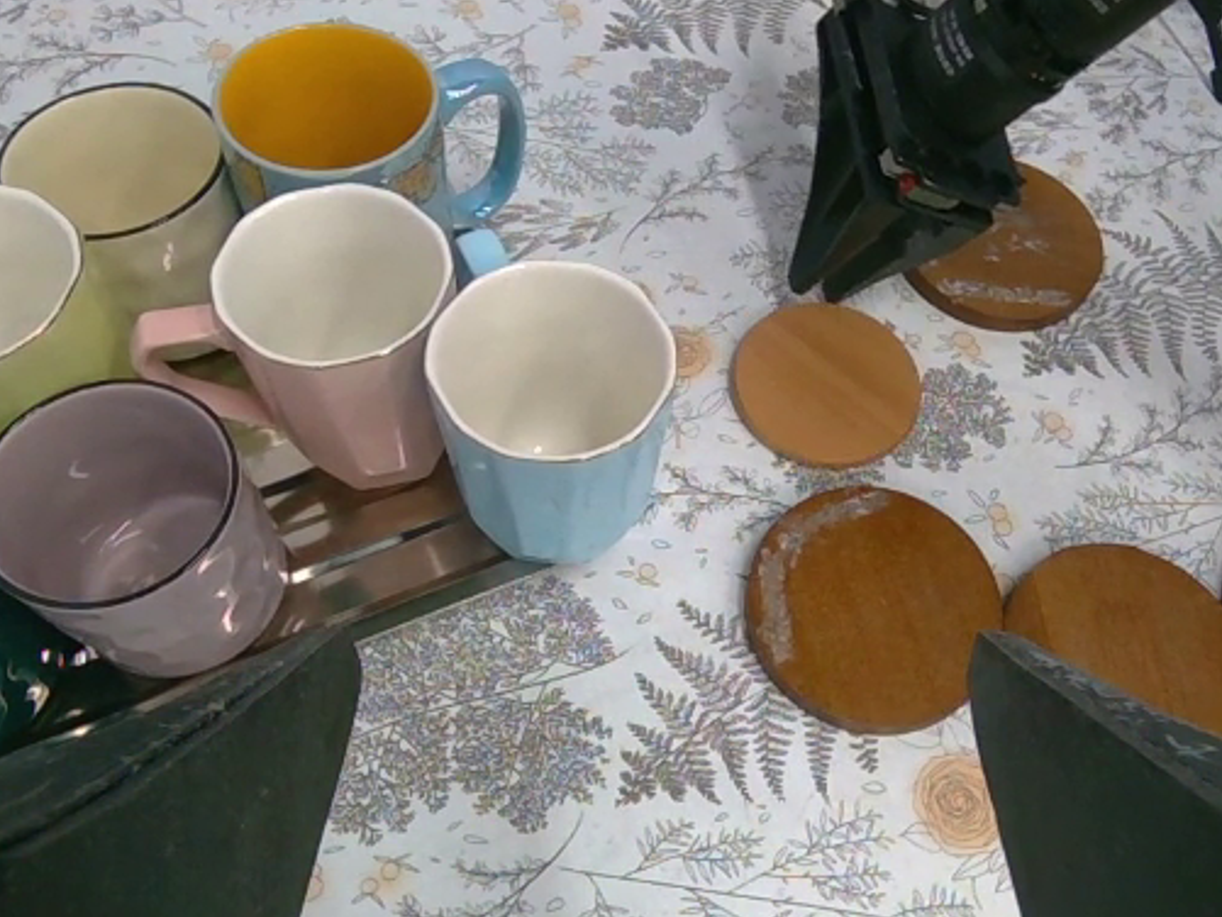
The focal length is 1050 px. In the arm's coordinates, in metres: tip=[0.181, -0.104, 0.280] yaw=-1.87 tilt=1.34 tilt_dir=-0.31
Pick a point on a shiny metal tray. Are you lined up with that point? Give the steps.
Shiny metal tray: at (393, 554)
Where the gripper would land if lowered vertically: (614, 902)
Offset right in the picture ≈ -0.097 m
Offset up in the picture ≈ 0.137 m
Picture right, in the arm's axes = (cos(yaw), sin(yaw)) = (cos(-1.87), sin(-1.87)) = (-0.295, -0.956)
Picture up, in the arm's axes = (-sin(yaw), cos(yaw)) = (0.956, -0.295)
Move = offset right × picture right + offset up × picture up = -0.097 × (-0.295, -0.956) + 0.137 × (0.956, -0.295) = (0.160, 0.052) m
Target = tip + move = (0.181, -0.104) + (0.160, 0.052) = (0.341, -0.052) m
Distance to move = √(0.160² + 0.052²) = 0.168 m
Lined up (within 0.02 m)? 0.168 ≥ 0.02, so no
